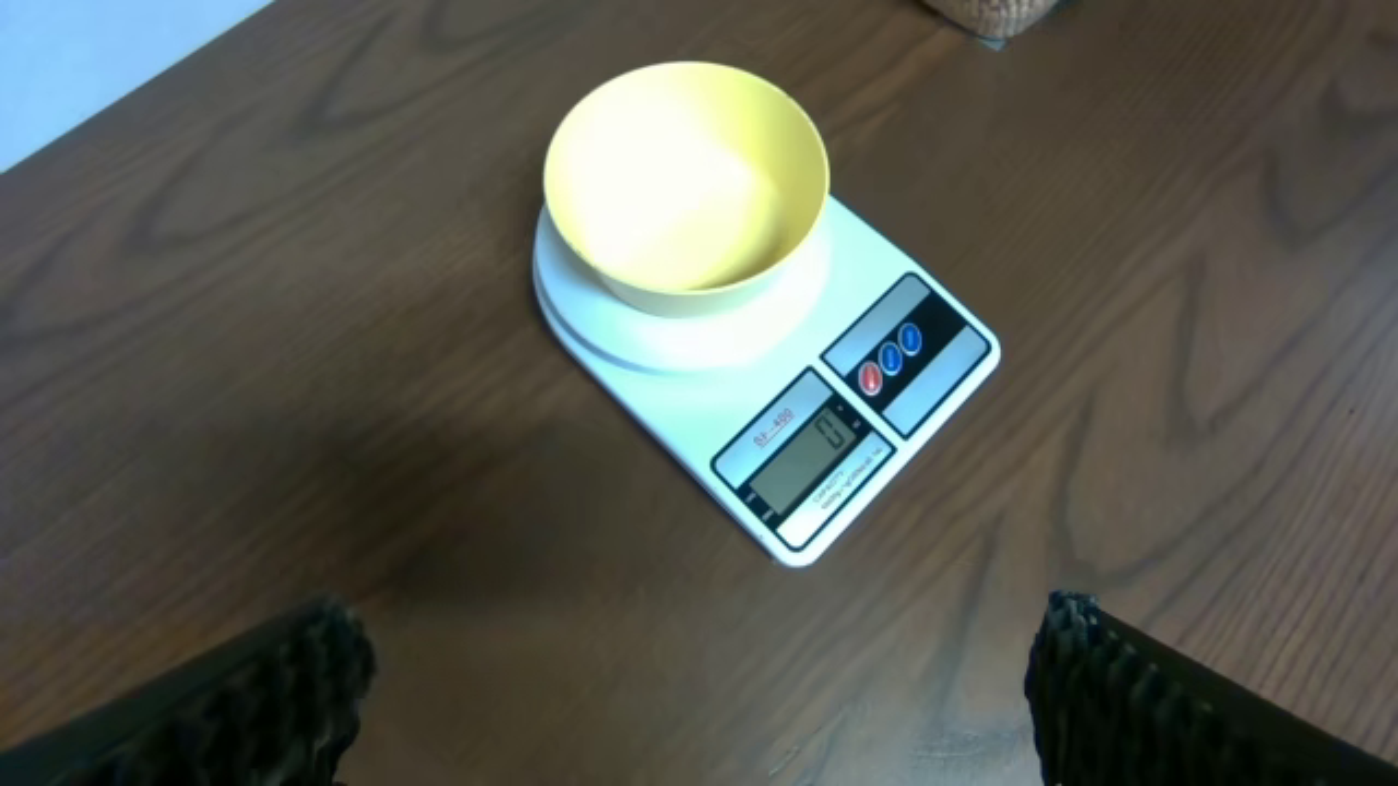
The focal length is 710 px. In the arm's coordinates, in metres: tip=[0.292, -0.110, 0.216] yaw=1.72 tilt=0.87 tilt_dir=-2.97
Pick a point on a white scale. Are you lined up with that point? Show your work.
White scale: pixel (794, 391)
Where the gripper would land if it went straight down: (714, 685)
Gap right in the image ≈ 0.036 m
Gap up in the image ≈ 0.124 m
Image right, in the arm's axes = (cos(yaw), sin(yaw)) = (cos(1.72), sin(1.72)) = (-0.149, 0.989)
Image up, in the arm's axes = (-sin(yaw), cos(yaw)) = (-0.989, -0.149)
Move = gap right × image right + gap up × image up = 0.036 × (-0.149, 0.989) + 0.124 × (-0.989, -0.149) = (-0.128, 0.017) m
Goal = tip + move = (0.292, -0.110) + (-0.128, 0.017) = (0.164, -0.093) m
Distance to move = √((-0.128)² + 0.017²) = 0.129 m
Lined up (within 0.02 m)? 0.129 ≥ 0.02, so no
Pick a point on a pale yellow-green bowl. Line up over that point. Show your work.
Pale yellow-green bowl: pixel (686, 167)
Where the gripper would land if it went straight down: (714, 685)
Gap right in the image ≈ -0.014 m
Gap up in the image ≈ 0.226 m
Image right, in the arm's axes = (cos(yaw), sin(yaw)) = (cos(1.72), sin(1.72)) = (-0.149, 0.989)
Image up, in the arm's axes = (-sin(yaw), cos(yaw)) = (-0.989, -0.149)
Move = gap right × image right + gap up × image up = -0.014 × (-0.149, 0.989) + 0.226 × (-0.989, -0.149) = (-0.221, -0.048) m
Goal = tip + move = (0.292, -0.110) + (-0.221, -0.048) = (0.071, -0.158) m
Distance to move = √((-0.221)² + (-0.048)²) = 0.226 m
Already lined up (within 0.02 m)? 0.226 ≥ 0.02, so no
